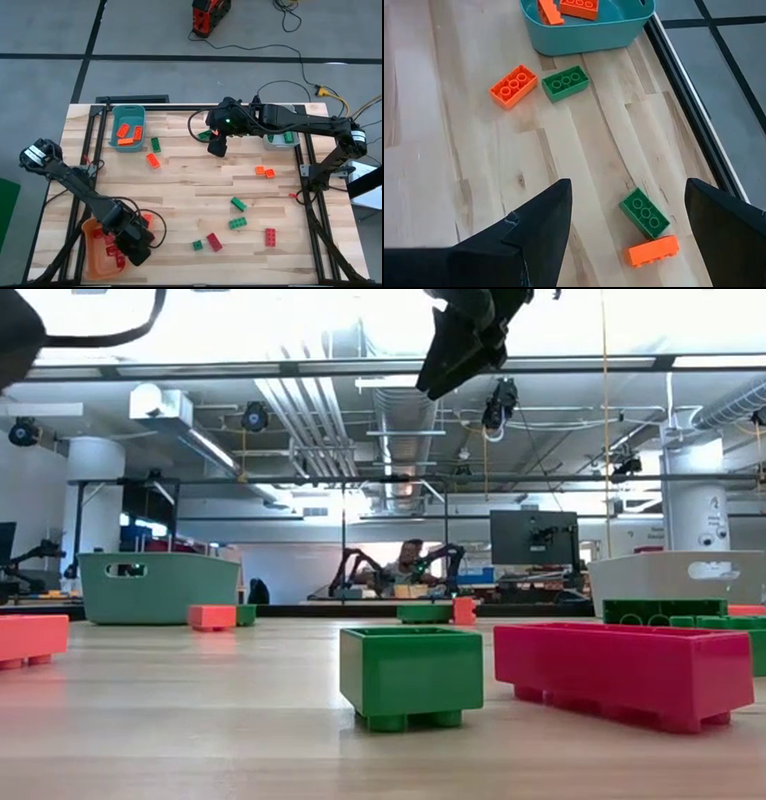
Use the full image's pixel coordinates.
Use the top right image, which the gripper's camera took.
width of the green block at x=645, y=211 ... 0.037 m
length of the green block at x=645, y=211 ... 0.066 m
